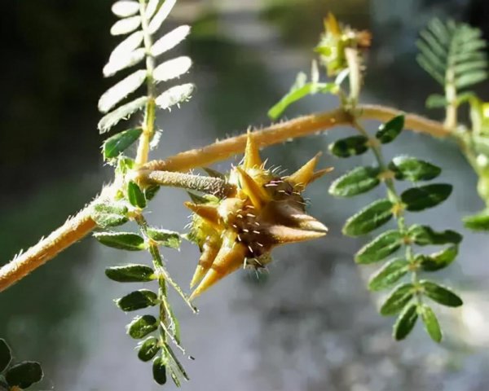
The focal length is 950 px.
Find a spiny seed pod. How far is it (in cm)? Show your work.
Location: (252, 218)
Opposite edges: (191, 280), (317, 160)
Size in the image = sqrt((317 - 191)^2 + (280 - 160)^2) = 174 px
Physical size: about 1.3 cm
Depth = focal length * physical size / size in the image = 950 * 1.3 / 174 = 7.1 cm
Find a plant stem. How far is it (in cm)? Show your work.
Location: (394, 200)
Opposite edges: (357, 120), (420, 301)
Size in the image = sqrt((420 - 357)^2 + (301 - 120)^2) = 192 px
Physical size: about 2.0 cm
Depth = focal length * physical size / size in the image = 950 * 2.0 / 192 = 9.9 cm
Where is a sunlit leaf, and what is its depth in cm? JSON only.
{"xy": [369, 218], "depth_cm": 9.6}
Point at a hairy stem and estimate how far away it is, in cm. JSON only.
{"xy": [186, 182], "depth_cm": 7.1}
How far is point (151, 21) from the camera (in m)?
0.084
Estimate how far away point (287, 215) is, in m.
0.068
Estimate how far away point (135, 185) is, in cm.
7.4
